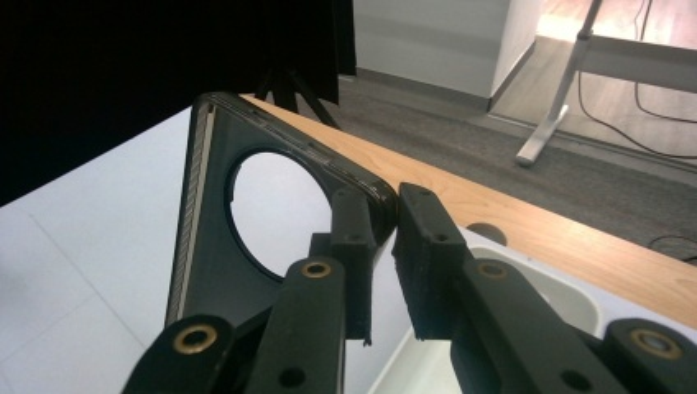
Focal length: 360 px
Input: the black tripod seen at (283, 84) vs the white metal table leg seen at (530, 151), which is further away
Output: The black tripod, I'd say.
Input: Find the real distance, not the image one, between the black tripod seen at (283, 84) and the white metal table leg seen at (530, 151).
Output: My estimate is 110.3 centimetres.
